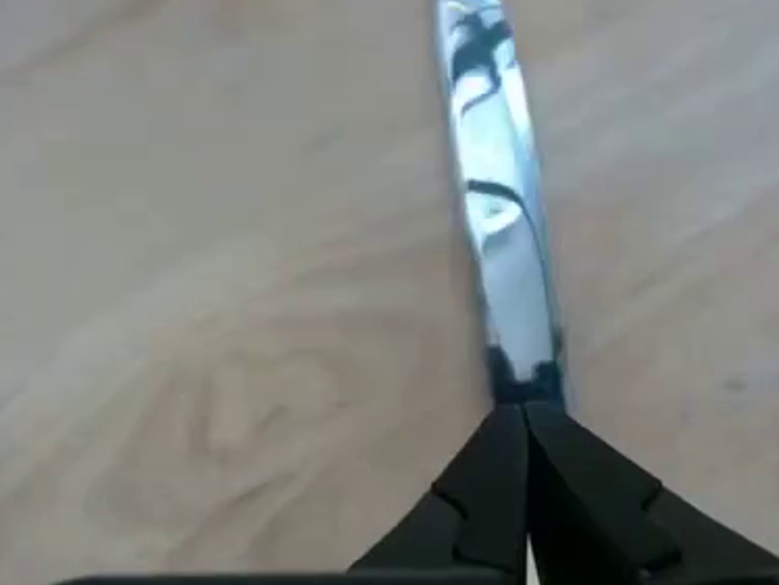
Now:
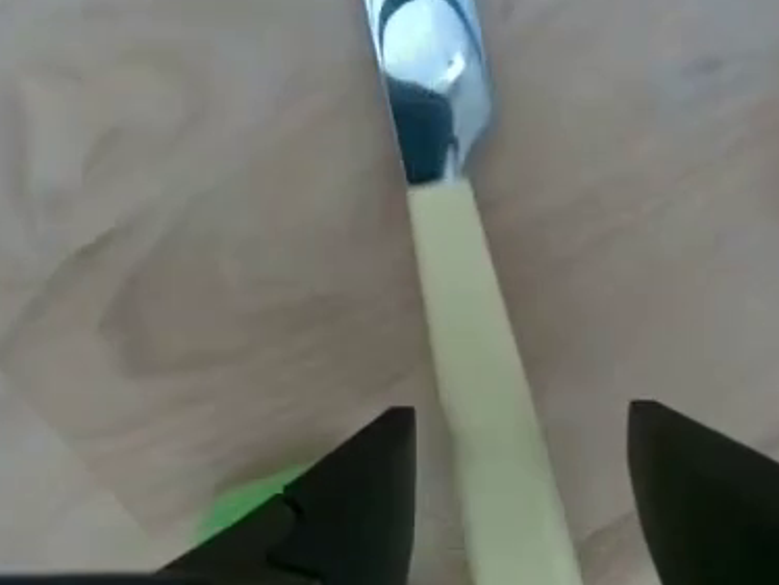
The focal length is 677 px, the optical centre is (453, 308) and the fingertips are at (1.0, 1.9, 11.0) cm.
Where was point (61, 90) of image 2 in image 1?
[245, 375]
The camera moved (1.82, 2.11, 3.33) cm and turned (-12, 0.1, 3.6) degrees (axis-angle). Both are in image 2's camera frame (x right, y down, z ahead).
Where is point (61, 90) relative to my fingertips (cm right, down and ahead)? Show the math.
In image 1: (245, 375)
Lens distortion: small
Corrected for the turn = (245, 375) rotated by (12, -0.1, -3.6) degrees = (244, 246)
Shift in x = 244 - 61 = 183 px
Pixels from centre = 244 - 453 = -209 px
Depth = (focal length × move right - pixels from centre × move ahead) / shift = (677 × 1.82 - (-209) × 3.33) / 183 = (1232.14 - (-695.97)) / 183 = 1928.11 / 183 = 10.5 cm
Right of the camera = (x - centre x) × depth / focal length = (61 - 453) × 10.5 / 677 = -6.1 cm
Down from the camera = (y - centre y) × depth / focal length = (90 - 308) × 10.5 / 677 = -3.4 cm
From the fingertips = (right, down, depth) - fingertips = (-6.1, -3.4, 10.5) - (1.0, 1.9, 11.0) = (-7.1, -5.3, -0.5) cm
Is that point where the fingertips would close? no
